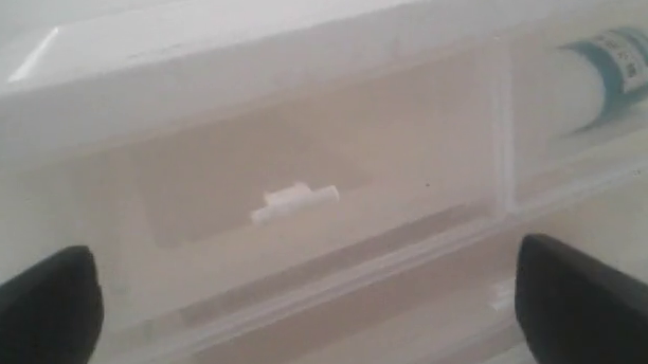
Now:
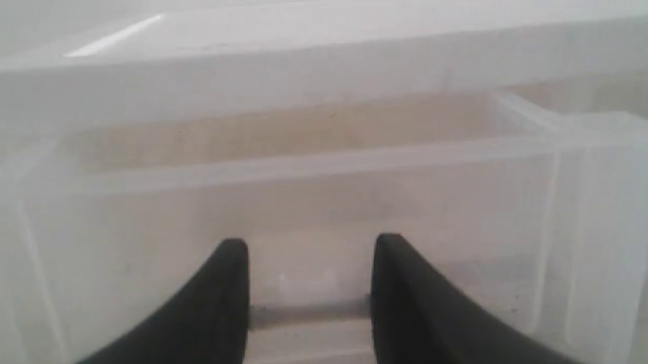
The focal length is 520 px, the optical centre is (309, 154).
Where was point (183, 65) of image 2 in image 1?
[150, 70]
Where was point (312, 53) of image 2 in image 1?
[273, 41]
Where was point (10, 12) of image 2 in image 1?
out of view
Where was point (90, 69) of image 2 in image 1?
[53, 89]
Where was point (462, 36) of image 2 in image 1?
[402, 7]
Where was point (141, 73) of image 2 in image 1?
[107, 85]
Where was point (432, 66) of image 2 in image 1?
[380, 38]
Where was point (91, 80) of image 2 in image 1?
[56, 101]
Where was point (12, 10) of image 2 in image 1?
out of view
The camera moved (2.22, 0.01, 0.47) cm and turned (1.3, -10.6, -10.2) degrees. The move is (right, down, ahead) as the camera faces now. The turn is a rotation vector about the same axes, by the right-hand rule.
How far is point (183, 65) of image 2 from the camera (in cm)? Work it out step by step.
Match in image 1: (150, 70)
Lens distortion: small
With the camera's turn undone = (150, 70) rotated by (-1.3, 10.6, 10.2) degrees = (266, 67)
Disparity in x = 266 − 183 = 83 px
Pixels from centre = 266 − 309 = -43 px
Depth = (focal length × move right − pixels from centre × move ahead) / disparity = (520 × 2.22 − (-43) × 0.47) / 83 = (1154.4 − (-20.21)) / 83 = 1174.61 / 83 = 14.2 cm
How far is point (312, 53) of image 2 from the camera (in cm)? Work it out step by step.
Match in image 1: (273, 41)
Lens distortion: small
With the camera's turn undone = (273, 41) rotated by (-1.3, 10.6, 10.2) degrees = (389, 56)
Disparity in x = 389 − 312 = 77 px
Pixels from centre = 389 − 309 = 80 px
Depth = (focal length × move right − pixels from centre × move ahead) / disparity = (520 × 2.22 − 80 × 0.47) / 77 = (1154.4 − 37.6) / 77 = 1116.8 / 77 = 14.5 cm
